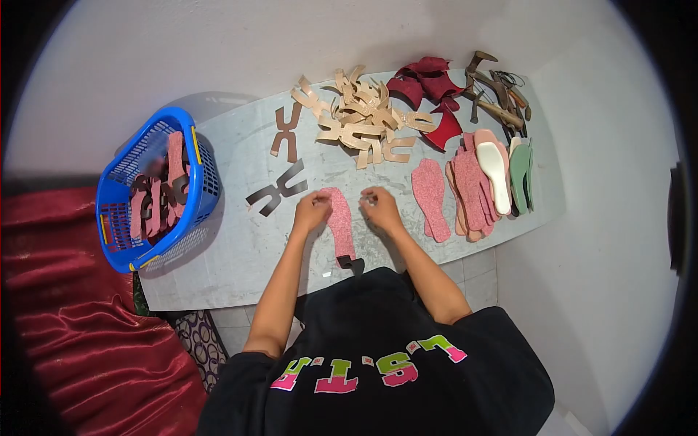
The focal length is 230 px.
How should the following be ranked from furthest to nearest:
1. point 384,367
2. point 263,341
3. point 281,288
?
point 281,288 > point 263,341 > point 384,367

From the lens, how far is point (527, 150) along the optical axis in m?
0.534

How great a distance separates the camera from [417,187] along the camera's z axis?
25.44 inches

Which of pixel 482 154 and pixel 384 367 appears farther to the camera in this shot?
pixel 482 154

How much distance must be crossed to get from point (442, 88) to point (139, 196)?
3.541 ft

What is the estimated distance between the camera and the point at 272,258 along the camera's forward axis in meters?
0.671

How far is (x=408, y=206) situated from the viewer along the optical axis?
655 millimetres

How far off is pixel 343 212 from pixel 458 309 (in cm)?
41.3

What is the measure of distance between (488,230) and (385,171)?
386mm

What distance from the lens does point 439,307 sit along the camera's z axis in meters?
0.383

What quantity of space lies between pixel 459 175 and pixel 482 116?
280 millimetres

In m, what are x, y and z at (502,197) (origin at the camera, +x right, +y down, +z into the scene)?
(0.491, -0.067, 0.562)

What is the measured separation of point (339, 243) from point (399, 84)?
21.29 inches

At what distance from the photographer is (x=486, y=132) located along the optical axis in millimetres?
560

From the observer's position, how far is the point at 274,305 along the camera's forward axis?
1.335ft

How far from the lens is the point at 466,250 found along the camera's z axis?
0.644 meters

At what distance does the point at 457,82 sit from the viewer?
0.642m

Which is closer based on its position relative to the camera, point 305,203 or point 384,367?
point 384,367

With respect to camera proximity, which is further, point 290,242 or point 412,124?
point 412,124

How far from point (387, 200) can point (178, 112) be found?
647mm

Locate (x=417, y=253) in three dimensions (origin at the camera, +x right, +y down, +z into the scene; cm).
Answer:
(16.1, 7.4, 46.2)

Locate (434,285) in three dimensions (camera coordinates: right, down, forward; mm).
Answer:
(184, 134, 412)

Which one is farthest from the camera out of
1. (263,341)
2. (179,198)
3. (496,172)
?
(496,172)
